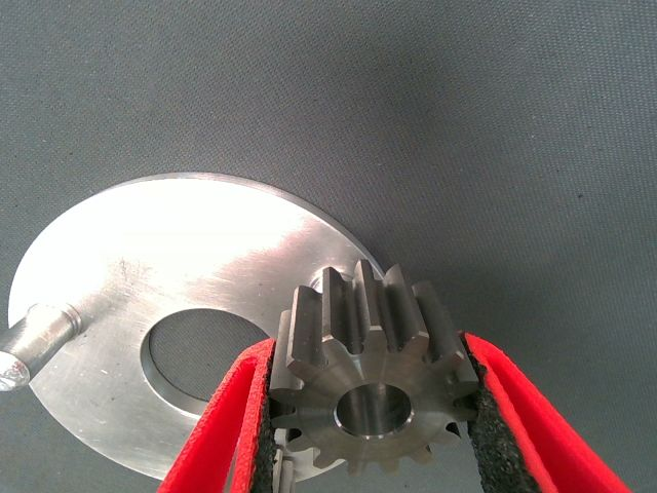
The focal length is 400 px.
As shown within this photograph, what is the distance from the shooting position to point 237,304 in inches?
5.05

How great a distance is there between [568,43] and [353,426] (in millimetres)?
109

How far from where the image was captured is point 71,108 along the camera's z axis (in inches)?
4.29

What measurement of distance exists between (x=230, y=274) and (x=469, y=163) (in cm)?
7.9

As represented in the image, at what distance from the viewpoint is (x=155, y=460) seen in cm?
16.1

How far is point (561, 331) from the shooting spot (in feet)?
0.458

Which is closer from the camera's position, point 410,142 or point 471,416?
point 471,416

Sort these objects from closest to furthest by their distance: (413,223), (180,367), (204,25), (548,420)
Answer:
(548,420)
(204,25)
(413,223)
(180,367)

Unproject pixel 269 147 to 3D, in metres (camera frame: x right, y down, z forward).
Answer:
(-0.018, -0.031, 0.113)

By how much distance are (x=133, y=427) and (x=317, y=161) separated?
12.5 cm

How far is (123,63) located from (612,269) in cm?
16.1

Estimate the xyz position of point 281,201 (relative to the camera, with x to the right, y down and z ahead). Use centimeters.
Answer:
(-1.4, -1.5, 11.5)

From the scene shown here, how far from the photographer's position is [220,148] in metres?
0.114

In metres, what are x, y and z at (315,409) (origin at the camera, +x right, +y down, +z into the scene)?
(-0.003, 0.031, 0.078)

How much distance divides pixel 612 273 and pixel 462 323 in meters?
0.051

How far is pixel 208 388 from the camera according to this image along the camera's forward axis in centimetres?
15.1

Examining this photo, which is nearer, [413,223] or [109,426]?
[413,223]

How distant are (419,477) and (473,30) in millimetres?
173

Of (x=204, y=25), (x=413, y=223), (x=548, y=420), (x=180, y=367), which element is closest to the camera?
(x=548, y=420)

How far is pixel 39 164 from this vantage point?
0.116 meters

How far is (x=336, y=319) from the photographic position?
0.254 feet

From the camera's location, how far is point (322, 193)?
11.9 cm

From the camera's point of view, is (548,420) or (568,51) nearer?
(548,420)
